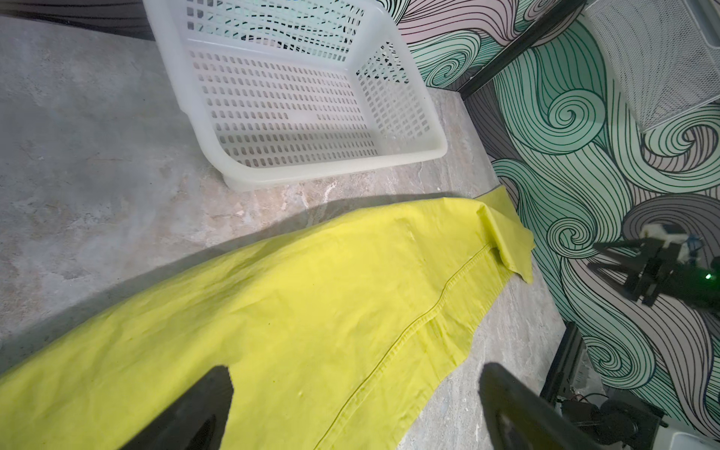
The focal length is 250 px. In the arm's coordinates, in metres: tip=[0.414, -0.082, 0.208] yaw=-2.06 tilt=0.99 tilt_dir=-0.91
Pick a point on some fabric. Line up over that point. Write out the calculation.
Fabric: pixel (338, 313)
Spot straight below the gripper: (250, 353)
Gap right in the picture ≈ 0.100 m
Gap up in the picture ≈ 0.041 m
Picture right, in the arm's axes = (cos(yaw), sin(yaw)) = (cos(-2.06), sin(-2.06)) = (-0.470, -0.883)
Picture up, in the arm's axes = (-sin(yaw), cos(yaw)) = (0.883, -0.470)
Move = gap right × picture right + gap up × picture up = 0.100 × (-0.470, -0.883) + 0.041 × (0.883, -0.470) = (-0.011, -0.108) m
Target = tip + move = (0.414, -0.082) + (-0.011, -0.108) = (0.403, -0.190) m
Length of the move = √((-0.011)² + (-0.108)²) = 0.109 m
Lined up already (within 0.02 m)? 0.109 ≥ 0.02, so no
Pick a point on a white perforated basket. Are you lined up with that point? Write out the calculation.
White perforated basket: pixel (301, 91)
Spot straight below the gripper: (250, 353)
Gap right in the picture ≈ 0.022 m
Gap up in the picture ≈ 0.347 m
Picture right, in the arm's axes = (cos(yaw), sin(yaw)) = (cos(-2.06), sin(-2.06)) = (-0.470, -0.883)
Picture up, in the arm's axes = (-sin(yaw), cos(yaw)) = (0.883, -0.470)
Move = gap right × picture right + gap up × picture up = 0.022 × (-0.470, -0.883) + 0.347 × (0.883, -0.470) = (0.296, -0.183) m
Target = tip + move = (0.414, -0.082) + (0.296, -0.183) = (0.710, -0.265) m
Length of the move = √(0.296² + (-0.183)²) = 0.348 m
Lined up (within 0.02 m)? 0.348 ≥ 0.02, so no
